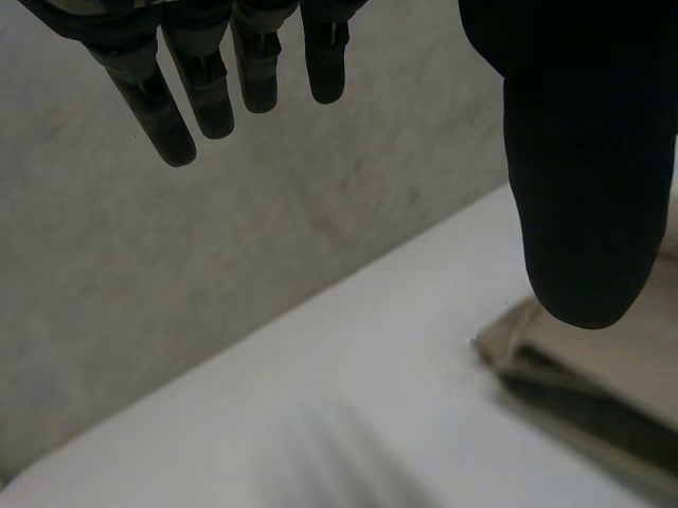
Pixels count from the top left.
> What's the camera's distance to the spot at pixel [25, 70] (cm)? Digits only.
54.7
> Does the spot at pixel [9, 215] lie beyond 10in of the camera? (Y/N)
Y
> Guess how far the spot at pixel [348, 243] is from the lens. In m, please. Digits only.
0.739
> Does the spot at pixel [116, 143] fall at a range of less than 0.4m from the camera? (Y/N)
N
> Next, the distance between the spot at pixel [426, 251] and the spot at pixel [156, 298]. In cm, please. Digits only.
43.4
